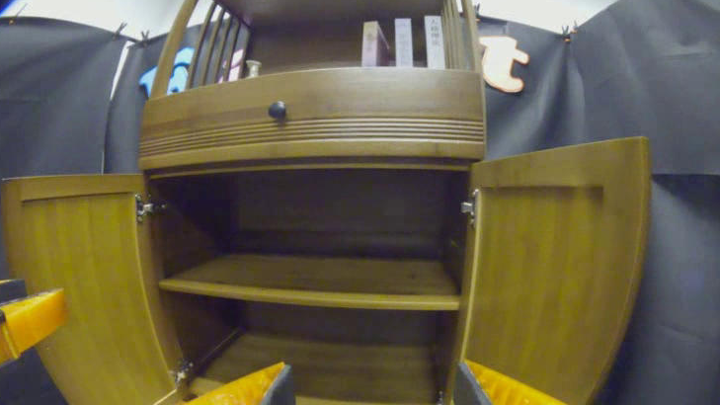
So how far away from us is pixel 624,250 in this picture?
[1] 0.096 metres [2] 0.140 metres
[2]
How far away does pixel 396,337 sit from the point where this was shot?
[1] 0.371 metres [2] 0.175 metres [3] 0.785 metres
[3]
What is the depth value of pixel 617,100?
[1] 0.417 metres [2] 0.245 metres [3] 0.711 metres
[3]
